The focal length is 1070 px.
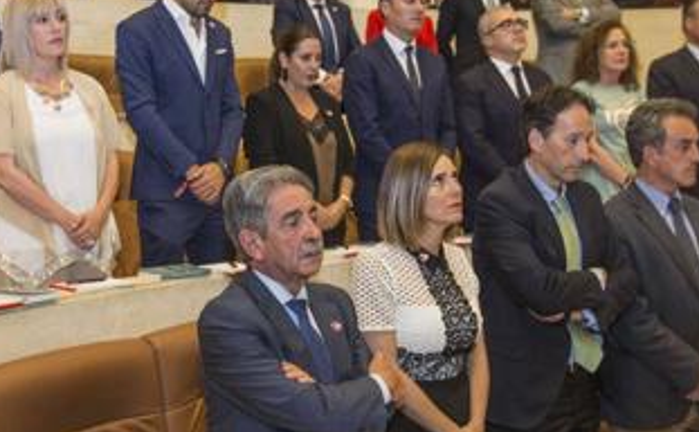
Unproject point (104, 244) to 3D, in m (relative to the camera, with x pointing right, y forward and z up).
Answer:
(-0.71, 3.05, -0.08)

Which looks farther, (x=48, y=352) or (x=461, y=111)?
(x=461, y=111)

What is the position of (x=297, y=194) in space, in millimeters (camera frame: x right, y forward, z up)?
(-96, 1971, 39)

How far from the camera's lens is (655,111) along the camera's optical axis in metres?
2.97

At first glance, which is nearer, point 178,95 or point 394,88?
point 178,95

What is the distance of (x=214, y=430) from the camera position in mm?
1927

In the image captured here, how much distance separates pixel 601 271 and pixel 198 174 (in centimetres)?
119

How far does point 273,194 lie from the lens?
196 centimetres

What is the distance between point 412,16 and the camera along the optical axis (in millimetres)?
3858

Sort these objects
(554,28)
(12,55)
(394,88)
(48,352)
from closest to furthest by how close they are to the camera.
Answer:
(48,352), (12,55), (394,88), (554,28)

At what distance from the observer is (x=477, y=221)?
2.82 m

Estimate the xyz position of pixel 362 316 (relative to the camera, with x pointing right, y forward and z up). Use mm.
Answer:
(28, 2347, -218)

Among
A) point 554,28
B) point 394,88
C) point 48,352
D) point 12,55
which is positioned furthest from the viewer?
point 554,28

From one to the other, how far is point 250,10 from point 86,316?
4632mm

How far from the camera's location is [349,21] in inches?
191

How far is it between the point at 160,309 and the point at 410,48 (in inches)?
63.1

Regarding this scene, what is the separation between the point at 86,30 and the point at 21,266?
3740 mm

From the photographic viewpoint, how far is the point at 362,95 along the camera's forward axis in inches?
153

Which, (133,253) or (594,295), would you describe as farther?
(133,253)

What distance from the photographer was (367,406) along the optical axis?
1.86 meters

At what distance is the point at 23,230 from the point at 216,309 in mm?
1183

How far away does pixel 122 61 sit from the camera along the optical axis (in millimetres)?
3244

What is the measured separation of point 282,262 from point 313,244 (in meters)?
0.07
